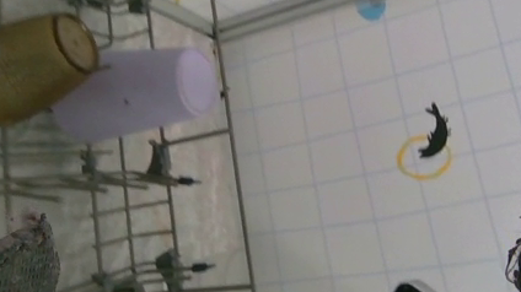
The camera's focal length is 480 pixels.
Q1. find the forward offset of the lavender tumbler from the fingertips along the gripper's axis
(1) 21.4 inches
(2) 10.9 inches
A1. 2

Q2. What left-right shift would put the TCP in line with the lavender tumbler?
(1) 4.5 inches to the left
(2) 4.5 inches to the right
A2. 1

